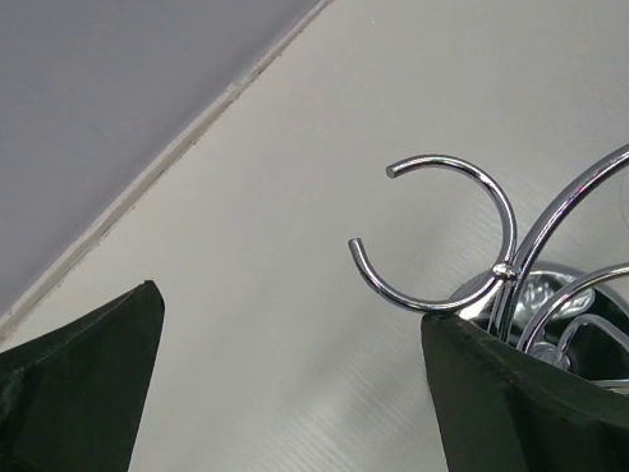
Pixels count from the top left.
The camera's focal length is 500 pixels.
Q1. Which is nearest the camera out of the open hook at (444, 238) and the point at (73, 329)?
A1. point at (73, 329)

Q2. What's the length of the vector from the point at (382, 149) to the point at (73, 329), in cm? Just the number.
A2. 33.1

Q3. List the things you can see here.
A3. Curved shiny metal rods, dark gripper fingers, pale surface, grey area with a light edge

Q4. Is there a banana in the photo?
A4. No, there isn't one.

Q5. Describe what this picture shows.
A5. Two dark gripper fingers are above a pale surface, with a shiny metal object made of curved rods on the right and a grey area at the upper left.

